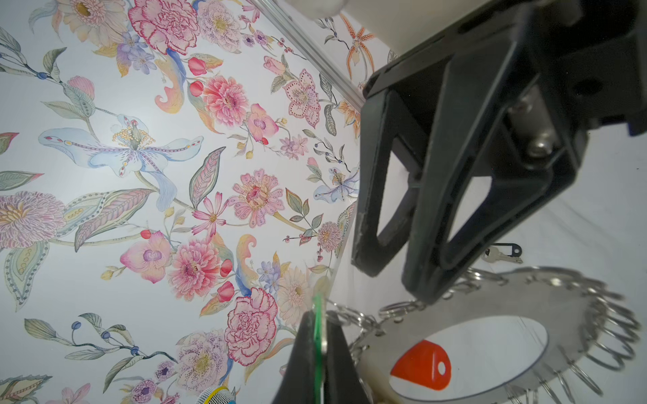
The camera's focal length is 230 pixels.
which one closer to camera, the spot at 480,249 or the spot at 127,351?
the spot at 480,249

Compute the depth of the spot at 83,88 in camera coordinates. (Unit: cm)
45.8 cm

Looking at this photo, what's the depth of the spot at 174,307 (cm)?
49.0 cm

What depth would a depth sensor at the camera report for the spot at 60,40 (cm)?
44.8 cm

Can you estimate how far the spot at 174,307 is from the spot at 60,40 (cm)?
55.2 cm

